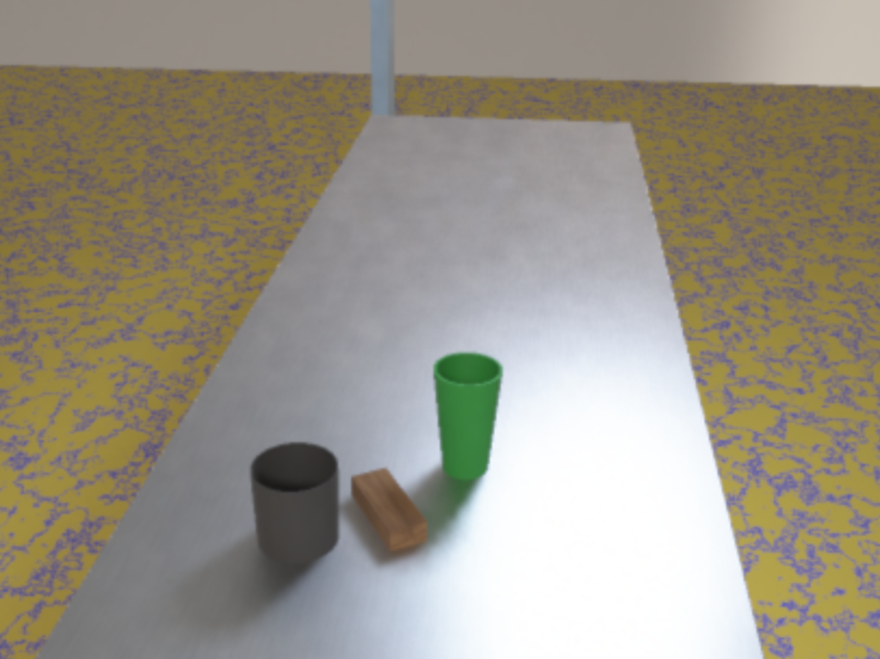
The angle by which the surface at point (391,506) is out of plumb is 89°.
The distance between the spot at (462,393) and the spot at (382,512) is 0.133 m.
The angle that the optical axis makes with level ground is 27°.
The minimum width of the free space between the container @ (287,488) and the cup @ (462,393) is 0.124 m.
